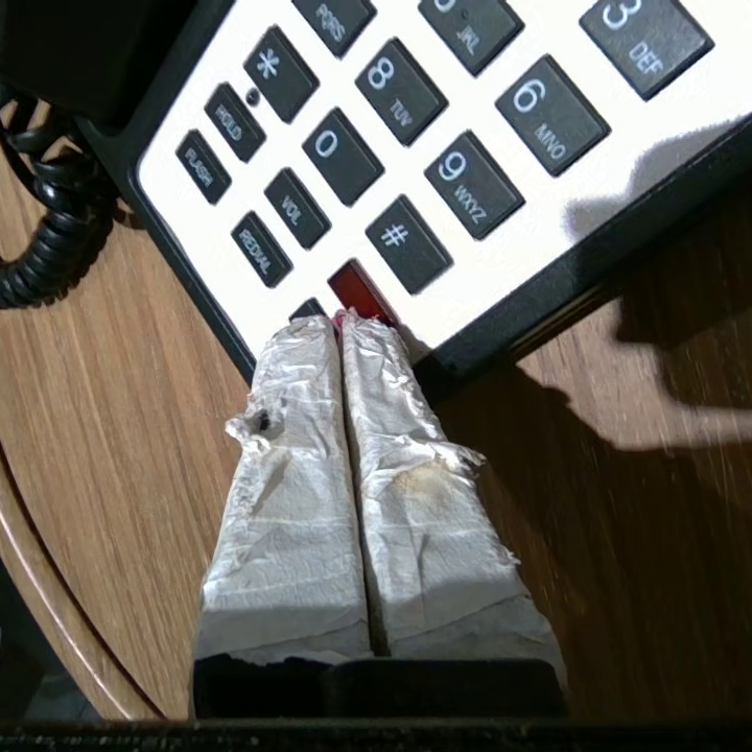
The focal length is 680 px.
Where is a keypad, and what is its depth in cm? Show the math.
Location: (402, 95)
Endpoints: (374, 58), (426, 126)
Span in pixels = √((426 - 374)² + (126 - 58)²) = 86 px
True span ≈ 1.5 cm
Depth = focal length × true span / span in pixels = 680 × 1.5 / 86 = 11.9 cm
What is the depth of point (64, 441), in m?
0.231
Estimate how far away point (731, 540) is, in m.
0.134
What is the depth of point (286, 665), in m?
0.068
